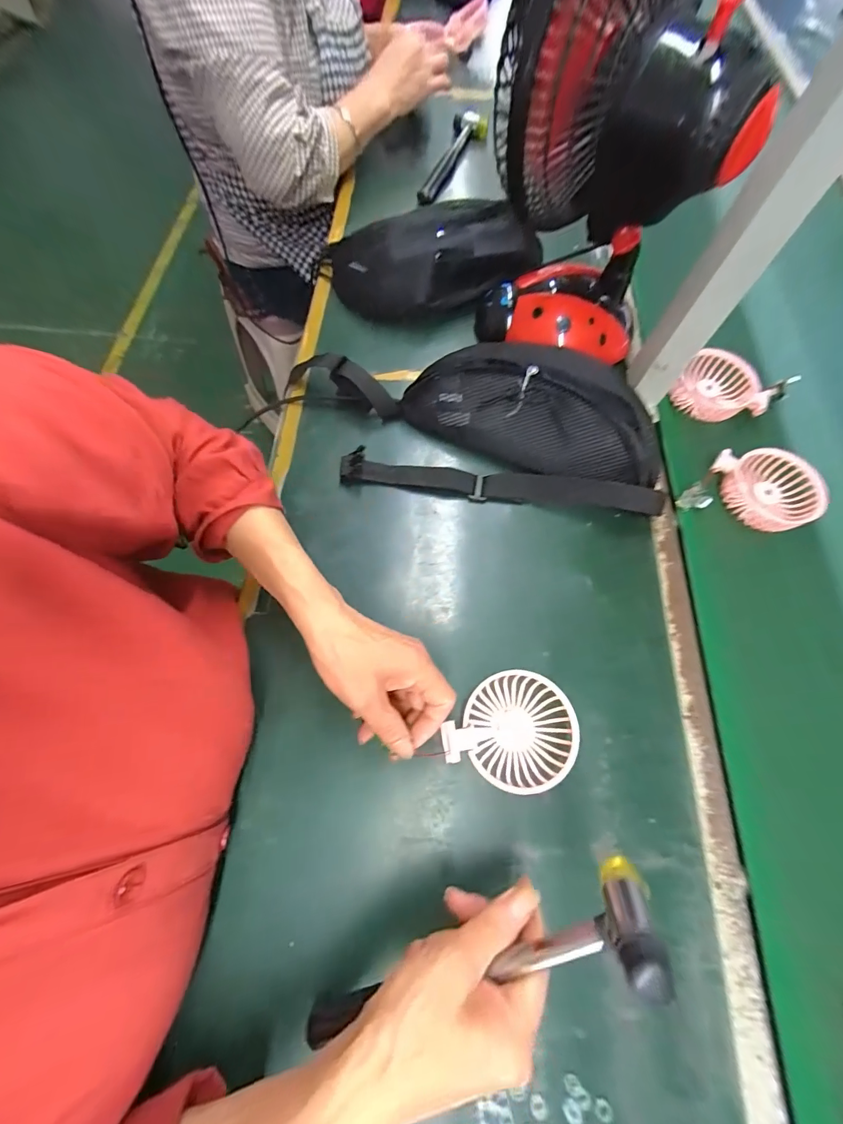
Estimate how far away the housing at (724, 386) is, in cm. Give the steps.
Opposite edges: (668, 393), (768, 393)
Actual size ≈ 11.9 cm
Size in pixels = 768 − 668 = 100 px
Focal length ≈ 400 px
Distance = focal length × actual size / size in pixels = 400 × 11.9 / 100 = 47.6 cm
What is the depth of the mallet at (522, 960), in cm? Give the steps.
Opposite edges: (309, 1013), (671, 964)
Actual size ≈ 21.7 cm
Size in pixels = √((671 − 309)² + (1013 − 964)²) = 365 px
Distance = focal length × actual size / size in pixels = 400 × 21.7 / 365 = 23.8 cm
